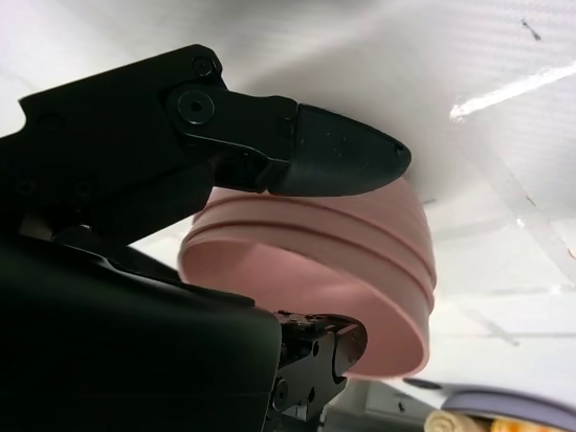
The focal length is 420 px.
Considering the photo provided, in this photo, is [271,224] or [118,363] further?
[271,224]

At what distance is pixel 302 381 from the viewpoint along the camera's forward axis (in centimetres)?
11.5

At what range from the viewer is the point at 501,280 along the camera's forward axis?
31.6 cm

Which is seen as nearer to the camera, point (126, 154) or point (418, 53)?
point (126, 154)

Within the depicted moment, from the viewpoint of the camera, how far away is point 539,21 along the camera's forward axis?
14.1 centimetres

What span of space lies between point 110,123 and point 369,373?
7.76 inches

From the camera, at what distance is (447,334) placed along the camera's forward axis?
0.455 meters

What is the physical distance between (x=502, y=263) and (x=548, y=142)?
0.130 m

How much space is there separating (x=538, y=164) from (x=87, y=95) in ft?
0.666

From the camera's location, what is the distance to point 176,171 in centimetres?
8.6

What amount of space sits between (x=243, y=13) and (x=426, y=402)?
0.735 m

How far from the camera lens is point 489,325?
39.8 centimetres

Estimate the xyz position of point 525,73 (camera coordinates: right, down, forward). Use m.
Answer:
(0.094, -0.056, 0.160)

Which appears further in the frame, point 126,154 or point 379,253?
point 379,253

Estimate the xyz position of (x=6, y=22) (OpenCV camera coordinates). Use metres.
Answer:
(-0.141, -0.097, 0.205)

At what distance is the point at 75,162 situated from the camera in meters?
0.075

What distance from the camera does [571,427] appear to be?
49.8 centimetres

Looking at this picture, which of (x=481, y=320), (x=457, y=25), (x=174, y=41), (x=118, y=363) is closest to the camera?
(x=118, y=363)

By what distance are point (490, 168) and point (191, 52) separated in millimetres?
175

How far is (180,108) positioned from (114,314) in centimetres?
4.6

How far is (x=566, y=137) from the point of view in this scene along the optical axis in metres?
0.182

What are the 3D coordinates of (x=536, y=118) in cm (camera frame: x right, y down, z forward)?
(10.9, -4.3, 17.7)

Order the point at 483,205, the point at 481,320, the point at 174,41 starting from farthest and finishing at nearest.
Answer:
1. the point at 481,320
2. the point at 483,205
3. the point at 174,41
